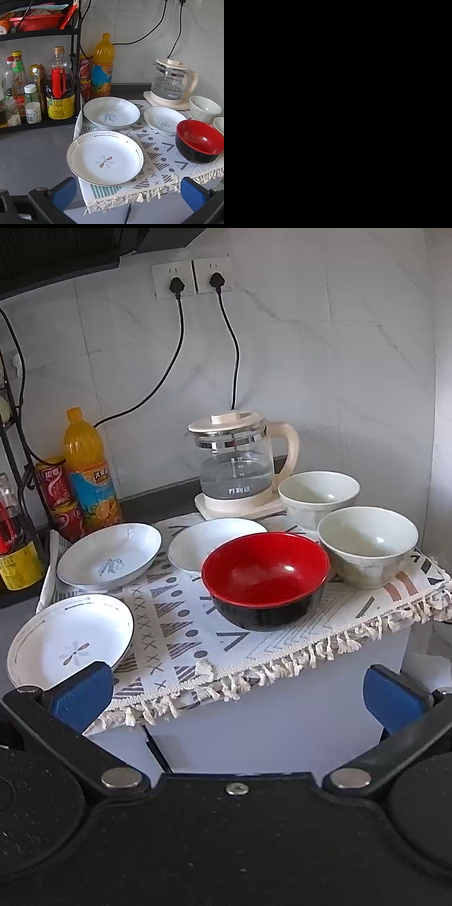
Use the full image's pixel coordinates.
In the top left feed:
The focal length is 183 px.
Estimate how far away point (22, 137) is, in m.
0.517
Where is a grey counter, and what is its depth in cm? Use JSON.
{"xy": [15, 156], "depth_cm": 45.4}
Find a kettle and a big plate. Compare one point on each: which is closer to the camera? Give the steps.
Kettle: pixel (172, 83), depth ≈ 70.3 cm
Big plate: pixel (105, 157), depth ≈ 49.9 cm
Comparison: 49.9 < 70.3
Answer: big plate
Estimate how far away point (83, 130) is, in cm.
58.6
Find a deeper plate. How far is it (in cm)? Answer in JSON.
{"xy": [111, 112], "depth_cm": 69.2}
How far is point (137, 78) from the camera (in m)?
0.848
